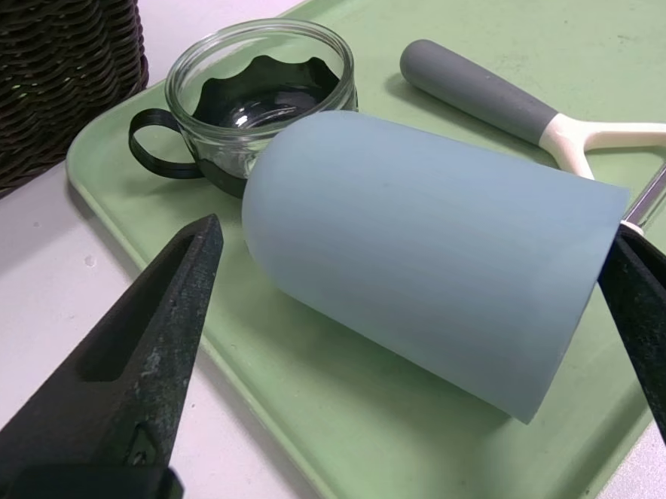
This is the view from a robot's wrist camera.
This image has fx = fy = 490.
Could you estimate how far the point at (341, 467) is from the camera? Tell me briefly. Around 15.8 cm.
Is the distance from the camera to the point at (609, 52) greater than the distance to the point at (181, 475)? yes
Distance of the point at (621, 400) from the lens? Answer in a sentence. The point at (621, 400) sits about 15.8 cm away.
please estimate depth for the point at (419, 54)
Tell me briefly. Roughly 23.7 cm from the viewpoint.
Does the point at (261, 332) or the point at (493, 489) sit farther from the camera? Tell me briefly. Looks like the point at (261, 332).
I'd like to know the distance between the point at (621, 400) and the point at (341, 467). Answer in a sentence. They're about 9.6 cm apart.
